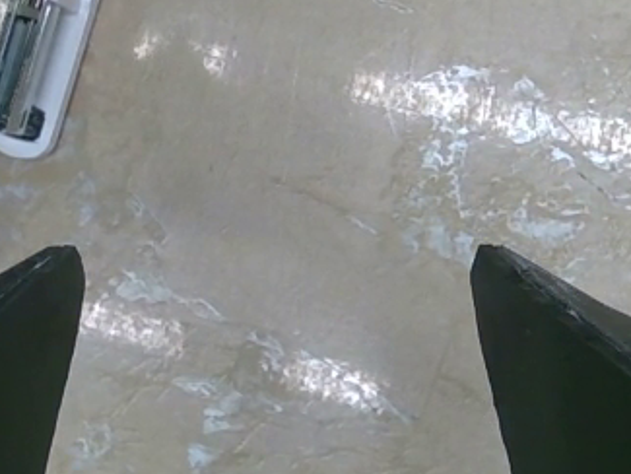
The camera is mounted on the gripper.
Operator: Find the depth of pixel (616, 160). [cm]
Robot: 27.9 cm.
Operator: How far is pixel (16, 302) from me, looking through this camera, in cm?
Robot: 11.2 cm.
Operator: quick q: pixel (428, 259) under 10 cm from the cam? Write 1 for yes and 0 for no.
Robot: 0
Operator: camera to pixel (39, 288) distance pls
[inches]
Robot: 4.8 in.
